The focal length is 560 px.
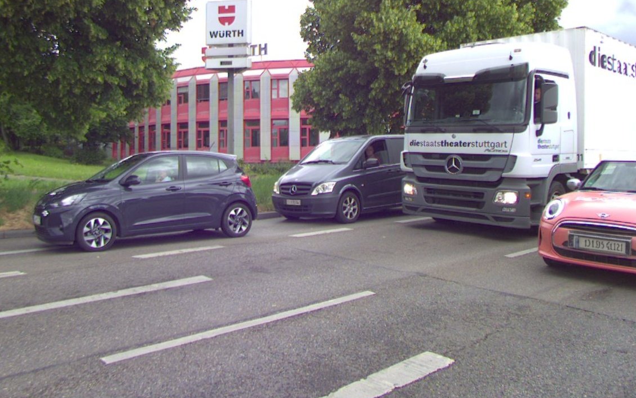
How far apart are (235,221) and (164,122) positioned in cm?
3716

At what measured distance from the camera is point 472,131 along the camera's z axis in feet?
32.6

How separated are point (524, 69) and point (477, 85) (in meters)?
2.51

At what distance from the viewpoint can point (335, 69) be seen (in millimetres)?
19074

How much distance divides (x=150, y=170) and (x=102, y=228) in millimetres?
2067

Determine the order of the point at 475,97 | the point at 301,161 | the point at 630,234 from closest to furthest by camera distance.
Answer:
the point at 630,234, the point at 475,97, the point at 301,161

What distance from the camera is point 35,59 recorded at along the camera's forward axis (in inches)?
402

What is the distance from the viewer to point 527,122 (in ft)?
30.8

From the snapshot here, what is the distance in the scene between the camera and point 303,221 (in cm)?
1181

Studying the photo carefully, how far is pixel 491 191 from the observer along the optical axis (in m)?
9.72

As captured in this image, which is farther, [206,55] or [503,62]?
[206,55]

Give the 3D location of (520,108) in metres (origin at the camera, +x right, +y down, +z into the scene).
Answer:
(3.98, -1.74, 11.49)

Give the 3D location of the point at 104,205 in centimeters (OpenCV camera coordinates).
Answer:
(-316, 10, 803)

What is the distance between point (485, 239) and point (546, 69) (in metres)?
2.97

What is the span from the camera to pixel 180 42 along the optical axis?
12468 millimetres

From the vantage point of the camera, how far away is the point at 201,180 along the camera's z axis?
9093 millimetres

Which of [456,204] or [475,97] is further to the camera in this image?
[475,97]

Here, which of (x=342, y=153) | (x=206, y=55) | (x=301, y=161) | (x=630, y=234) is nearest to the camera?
(x=630, y=234)

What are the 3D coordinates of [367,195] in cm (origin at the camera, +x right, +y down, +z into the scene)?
(101, -9, 1203)

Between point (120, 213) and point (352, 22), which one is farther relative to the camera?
point (352, 22)

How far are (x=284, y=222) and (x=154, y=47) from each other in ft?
15.5

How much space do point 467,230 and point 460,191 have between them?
678 mm

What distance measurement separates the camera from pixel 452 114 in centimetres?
1183
